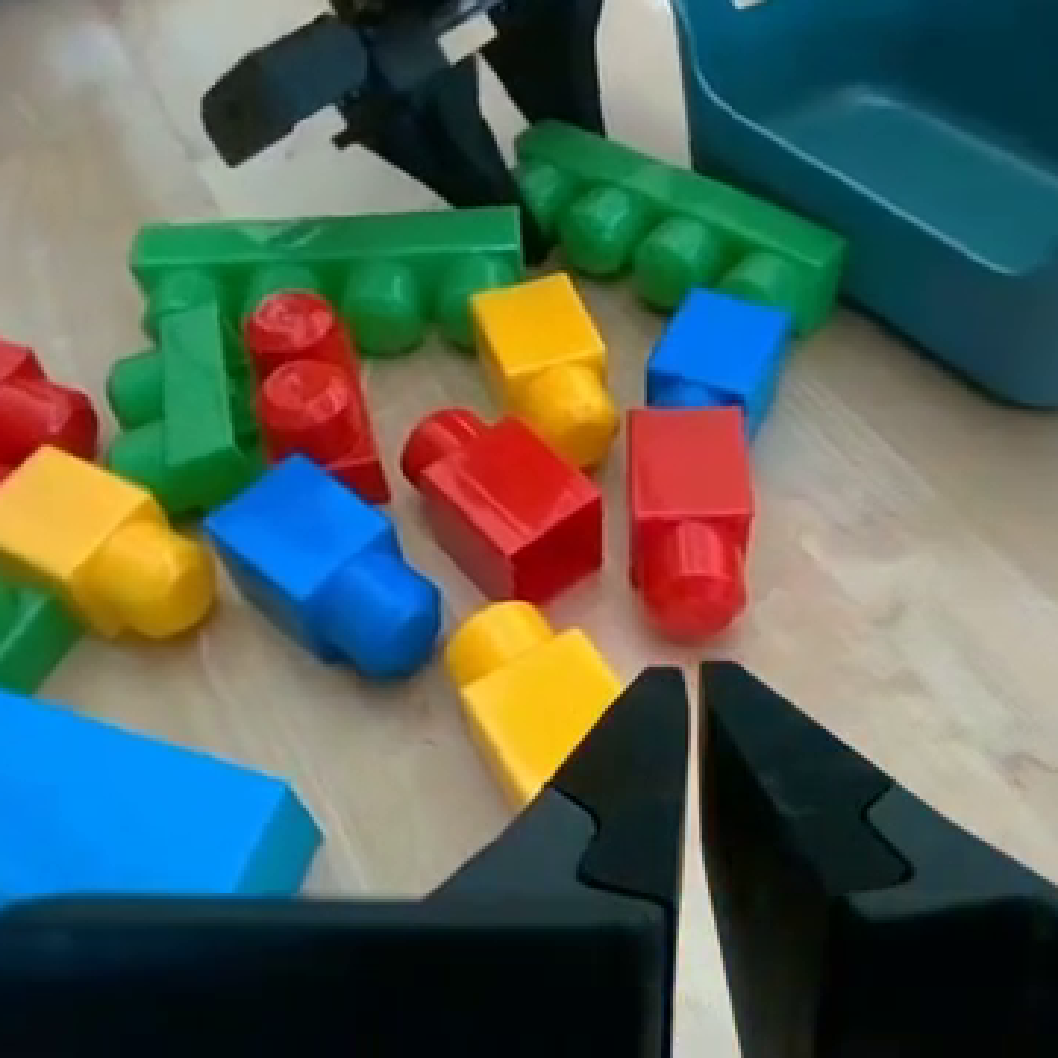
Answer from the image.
I need the length of the red block seen at (515, 509). [inches]
Answer: 2.4 inches
Is the red block seen at (515, 509) or is the long green block seen at (653, 221) the farther one from the camera?
Answer: the long green block
Could you tell me whether the yellow block seen at (66, 524) would fit into a gap 0.5 inches wide? Reply YES or NO.
Answer: NO
For a 3.5 inches opening, is the red block seen at (515, 509) narrow enough? Reply YES or NO.
Answer: YES
The yellow block seen at (66, 524) is how far from the camera? [inches]
Answer: 9.4 inches
distance the red block seen at (515, 509) and the yellow block seen at (66, 524)
[inches]
Answer: 4.5 inches
